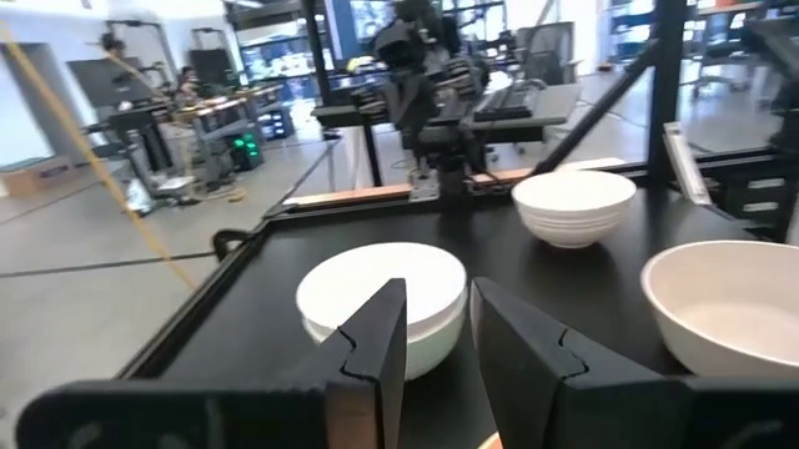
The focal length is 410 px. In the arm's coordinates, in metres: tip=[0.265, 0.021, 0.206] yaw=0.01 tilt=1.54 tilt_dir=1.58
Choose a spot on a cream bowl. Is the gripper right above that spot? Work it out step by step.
Cream bowl: pixel (719, 284)
Where the gripper would land: below the picture
Gap right in the picture ≈ 0.269 m
Gap up in the picture ≈ 0.243 m
Picture right, in the arm's axes = (cos(yaw), sin(yaw)) = (cos(0.01), sin(0.01)) = (1.000, 0.010)
Picture up, in the arm's axes = (-sin(yaw), cos(yaw)) = (-0.010, 1.000)
Move = gap right * picture right + gap up * picture up = 0.269 * (1.000, 0.010) + 0.243 * (-0.010, 1.000) = (0.267, 0.246) m
Target = tip + move = (0.265, 0.021) + (0.267, 0.246) = (0.532, 0.267) m
Length of the move = sqrt(0.267^2 + 0.246^2) = 0.363 m
Lined up (within 0.02 m)? 0.363 >= 0.02, so no
